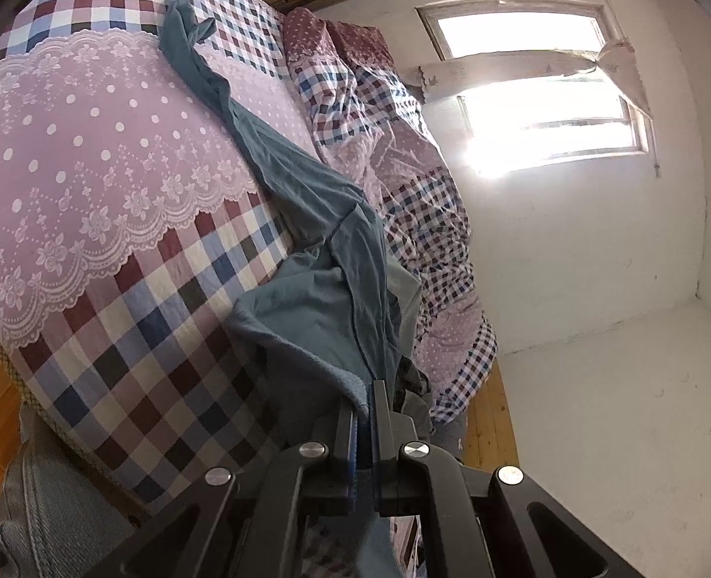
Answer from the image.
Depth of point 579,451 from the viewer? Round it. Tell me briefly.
Looks like 1.04 m.
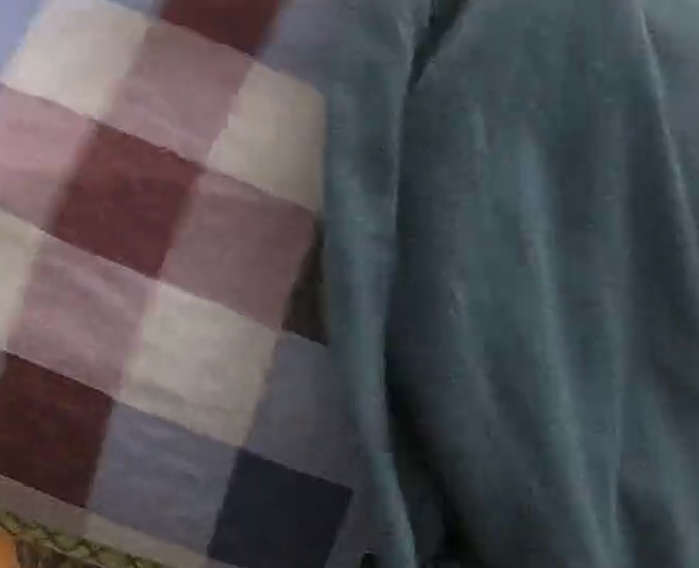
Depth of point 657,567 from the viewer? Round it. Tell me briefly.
Looks like 0.11 m.
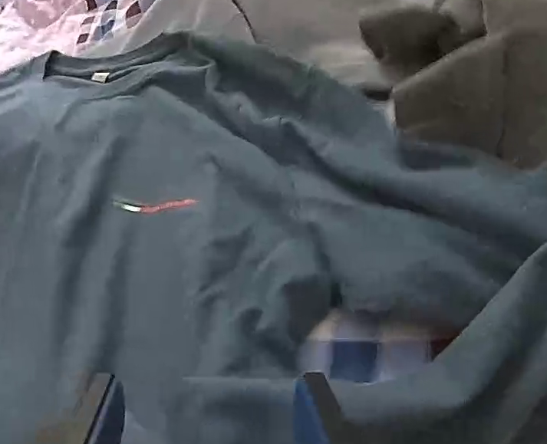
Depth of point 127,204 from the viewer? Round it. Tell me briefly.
Looks like 0.33 m.
